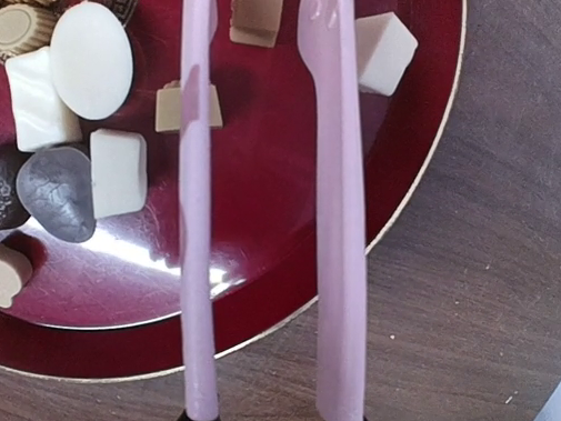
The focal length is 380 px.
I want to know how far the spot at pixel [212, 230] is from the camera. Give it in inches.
That's 5.7 inches.
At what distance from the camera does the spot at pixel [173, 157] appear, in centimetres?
About 13.4 centimetres from the camera.
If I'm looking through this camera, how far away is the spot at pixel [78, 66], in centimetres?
Maybe 10.1 centimetres.
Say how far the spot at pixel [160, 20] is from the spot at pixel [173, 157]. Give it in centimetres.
Just about 5.1 centimetres.
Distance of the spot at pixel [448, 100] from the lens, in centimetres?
Roughly 12.0 centimetres.
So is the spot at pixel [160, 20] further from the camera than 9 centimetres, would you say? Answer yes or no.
Yes
